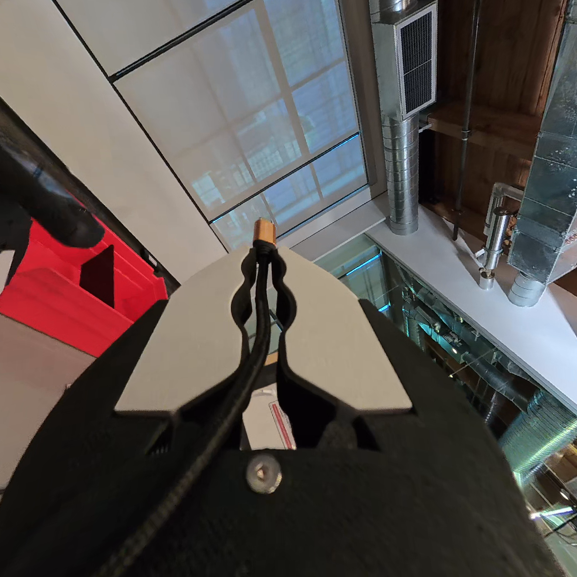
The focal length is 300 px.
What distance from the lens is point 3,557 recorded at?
0.146ft

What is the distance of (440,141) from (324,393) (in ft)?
12.992

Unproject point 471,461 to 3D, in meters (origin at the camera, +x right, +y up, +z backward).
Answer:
(0.033, -0.032, -0.061)

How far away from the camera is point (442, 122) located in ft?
8.986

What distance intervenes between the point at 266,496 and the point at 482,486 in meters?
0.038

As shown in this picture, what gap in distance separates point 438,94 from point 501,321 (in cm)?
226.9

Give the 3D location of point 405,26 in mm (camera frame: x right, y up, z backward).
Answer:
(787, 1788, -1954)

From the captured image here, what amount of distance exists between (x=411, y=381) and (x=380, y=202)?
4185 millimetres

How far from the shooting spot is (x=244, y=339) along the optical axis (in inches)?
3.21

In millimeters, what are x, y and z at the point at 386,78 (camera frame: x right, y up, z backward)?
(775, 1688, -2315)

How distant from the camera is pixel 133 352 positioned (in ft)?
0.249

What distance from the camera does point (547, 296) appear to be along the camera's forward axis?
2.763m

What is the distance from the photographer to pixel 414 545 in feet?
0.154

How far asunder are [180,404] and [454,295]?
3380 millimetres

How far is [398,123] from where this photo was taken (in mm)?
2602

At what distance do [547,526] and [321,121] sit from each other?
539.7 centimetres

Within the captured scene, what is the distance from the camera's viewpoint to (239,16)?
87.62 inches

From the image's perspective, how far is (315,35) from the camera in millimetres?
2549
